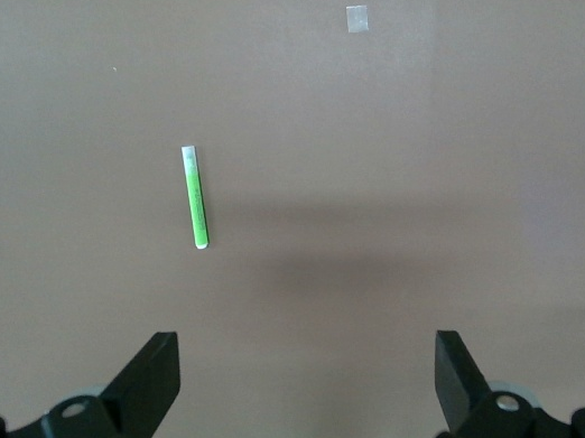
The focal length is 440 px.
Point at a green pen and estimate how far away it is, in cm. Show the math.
Pixel: (195, 198)
Edges: (188, 146), (203, 248)
Span in the image = √((203 − 188)² + (248 − 146)²) = 103 px
True span ≈ 13.2 cm
Distance = focal length × true span / span in the image = 440 × 13.2 / 103 = 56.4 cm
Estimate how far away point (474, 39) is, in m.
0.513
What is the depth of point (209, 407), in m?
0.602
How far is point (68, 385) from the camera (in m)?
0.605
